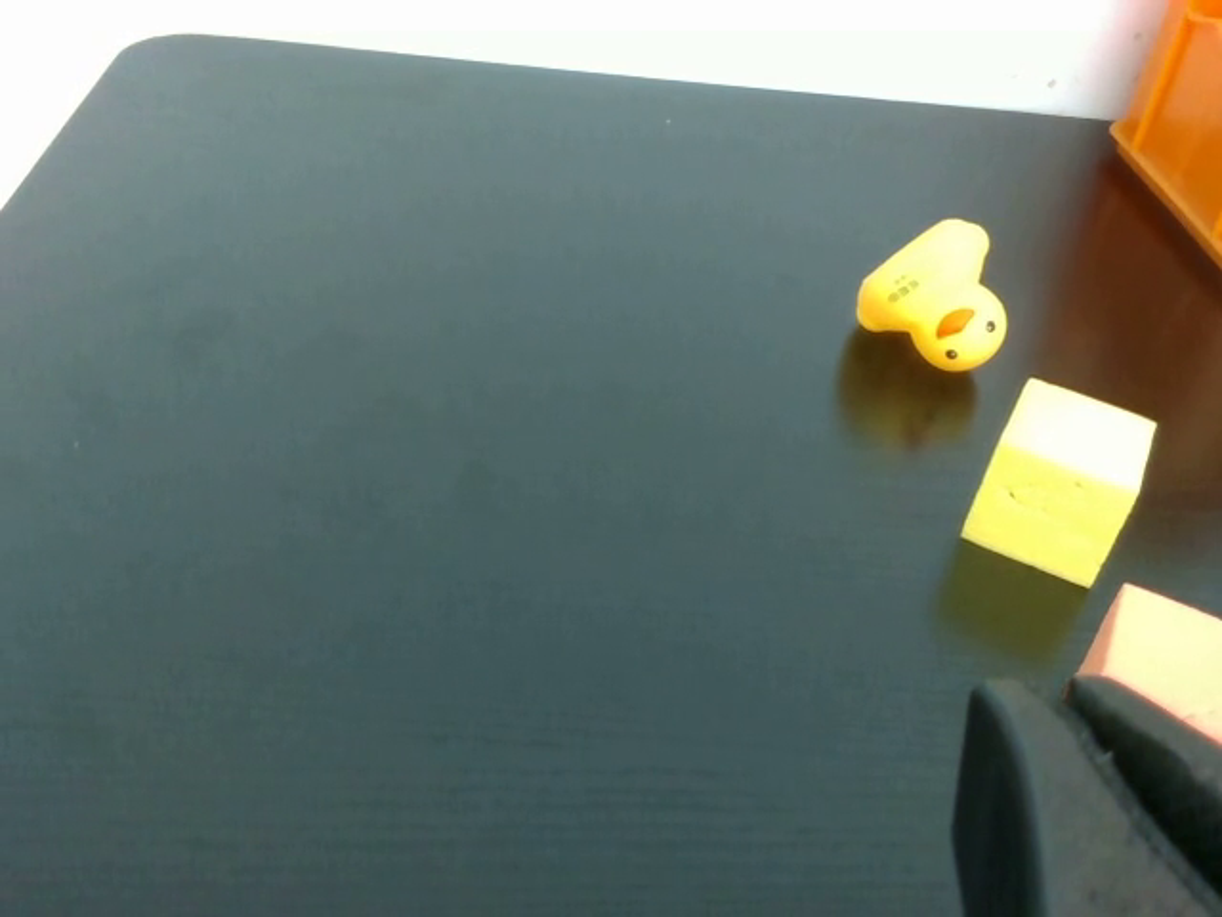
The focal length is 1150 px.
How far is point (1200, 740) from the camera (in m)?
0.096
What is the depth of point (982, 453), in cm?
37.3
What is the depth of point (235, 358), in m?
0.372
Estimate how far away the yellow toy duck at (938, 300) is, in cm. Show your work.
Physical size ≈ 4.5 cm
Edges: (915, 344), (979, 227)
Size in the image = √((979 - 915)² + (344 - 227)²) = 133 px
Depth = focal length × physical size / size in the image = 1150 × 4.5 / 133 = 38.9 cm
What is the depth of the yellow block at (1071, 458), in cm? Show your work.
Physical size ≈ 5.1 cm
Edges: (1028, 565), (1095, 401)
Size in the image = √((1095 - 1028)² + (565 - 401)²) = 177 px
Depth = focal length × physical size / size in the image = 1150 × 5.1 / 177 = 33.1 cm
